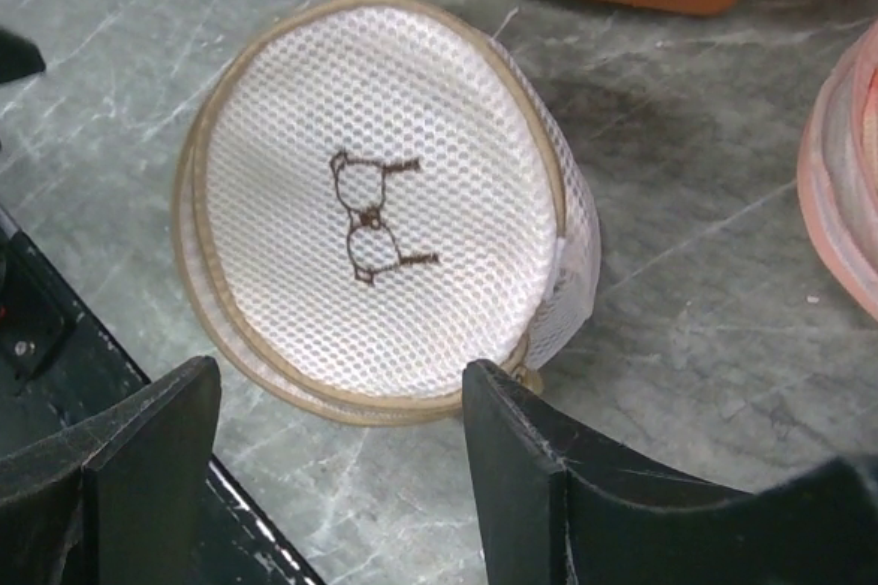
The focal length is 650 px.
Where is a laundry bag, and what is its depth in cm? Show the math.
Pixel: (388, 240)
Endpoints: (305, 11), (450, 415)
Span in pixels = √((450 - 305)² + (415 - 11)²) = 429 px
True span ≈ 16.6 cm
Depth = focal length × true span / span in pixels = 650 × 16.6 / 429 = 25.2 cm
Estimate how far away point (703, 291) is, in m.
0.296
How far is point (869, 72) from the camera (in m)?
0.260
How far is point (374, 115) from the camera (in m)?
0.246
